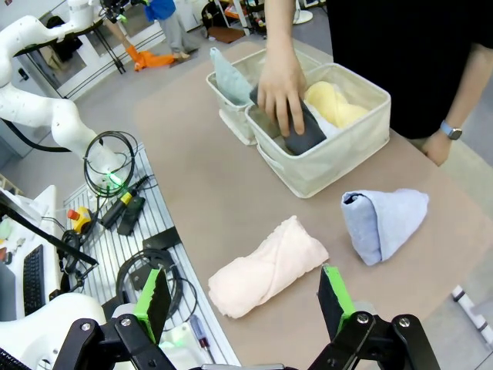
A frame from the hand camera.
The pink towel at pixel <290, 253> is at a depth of 18.7 in.
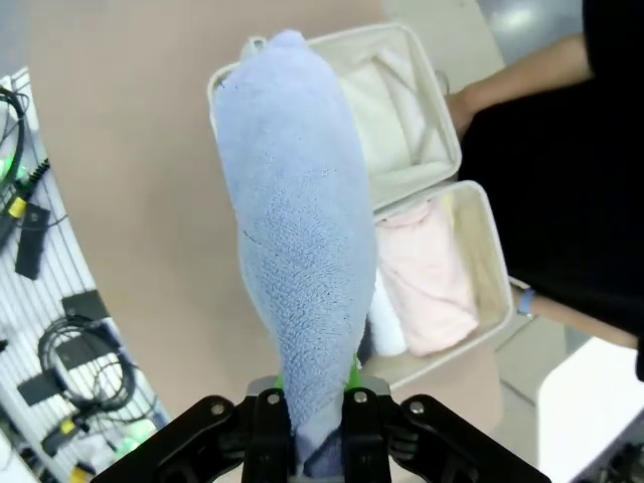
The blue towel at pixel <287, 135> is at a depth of 5.3 in.
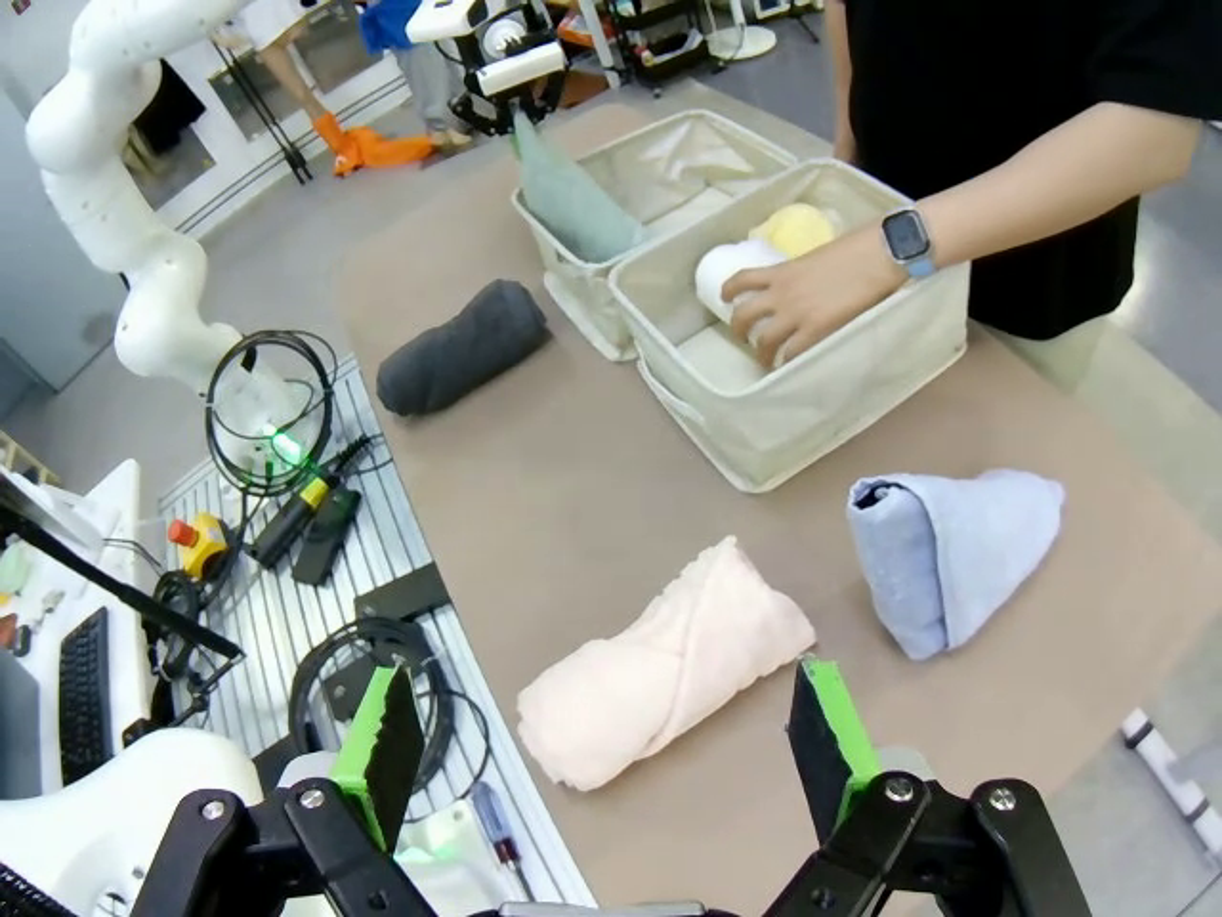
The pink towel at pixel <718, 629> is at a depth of 18.7 in.
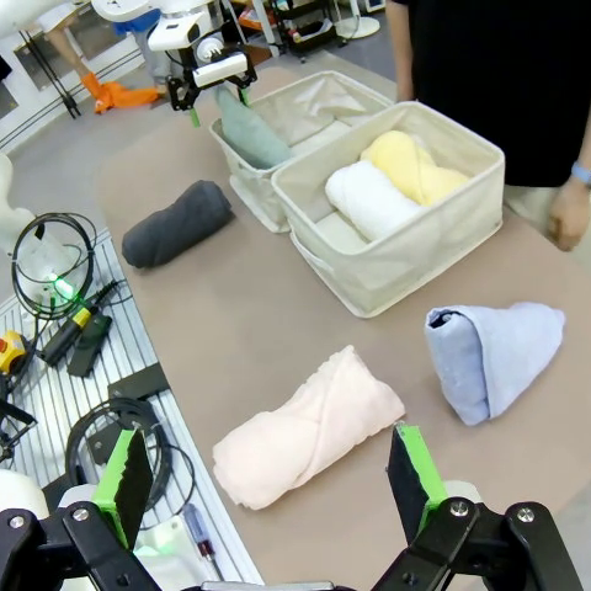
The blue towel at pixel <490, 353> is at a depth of 15.5 in.
